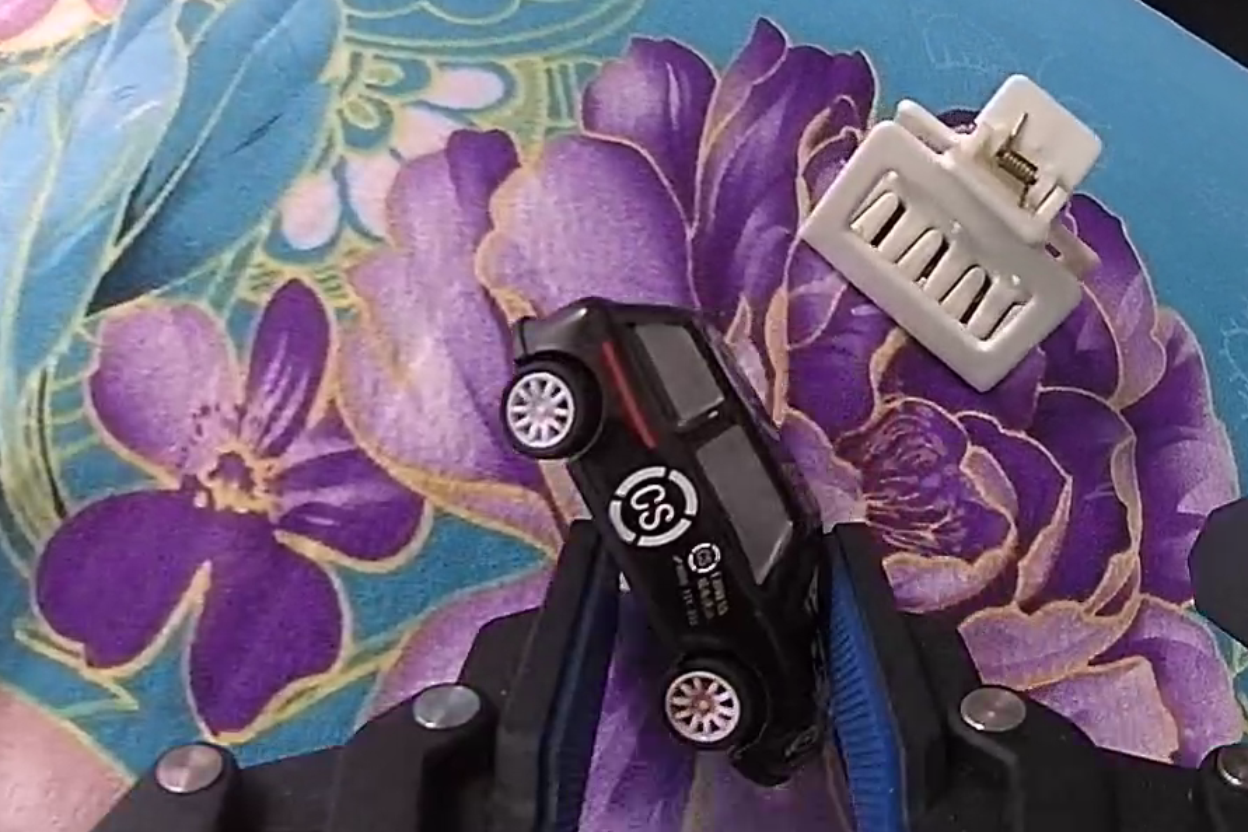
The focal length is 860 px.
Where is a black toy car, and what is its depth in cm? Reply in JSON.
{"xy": [680, 468], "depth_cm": 11.2}
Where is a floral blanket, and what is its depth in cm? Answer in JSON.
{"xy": [42, 353], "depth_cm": 11.9}
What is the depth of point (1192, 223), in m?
0.210
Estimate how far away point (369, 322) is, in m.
0.142
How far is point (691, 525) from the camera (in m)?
0.110
